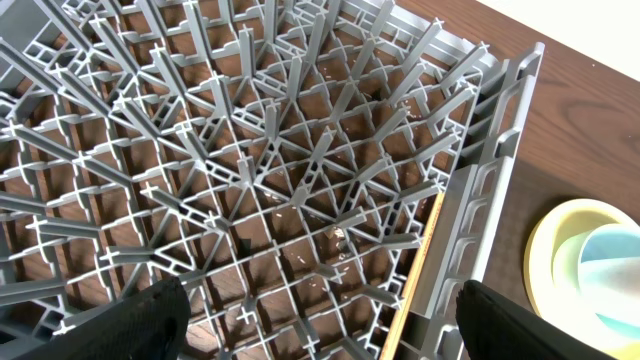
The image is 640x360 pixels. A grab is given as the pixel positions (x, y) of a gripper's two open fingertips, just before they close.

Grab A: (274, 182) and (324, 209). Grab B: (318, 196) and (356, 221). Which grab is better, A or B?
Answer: A

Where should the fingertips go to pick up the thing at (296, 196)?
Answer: [[285, 187], [314, 205]]

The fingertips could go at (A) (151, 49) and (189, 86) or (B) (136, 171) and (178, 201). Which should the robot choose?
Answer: A

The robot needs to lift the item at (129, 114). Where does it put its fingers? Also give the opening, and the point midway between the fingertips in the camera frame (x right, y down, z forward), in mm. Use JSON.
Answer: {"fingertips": [[182, 158], [245, 95]], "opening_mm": 82, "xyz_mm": [-98, -50, 295]}

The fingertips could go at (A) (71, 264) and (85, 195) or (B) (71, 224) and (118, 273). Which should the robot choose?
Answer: A

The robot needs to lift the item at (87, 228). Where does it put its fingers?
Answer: [[69, 249], [82, 210]]

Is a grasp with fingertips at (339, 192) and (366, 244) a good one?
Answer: Yes

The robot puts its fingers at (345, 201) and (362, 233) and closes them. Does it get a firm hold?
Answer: Yes

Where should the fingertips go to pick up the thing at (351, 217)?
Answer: [[342, 202], [354, 236]]

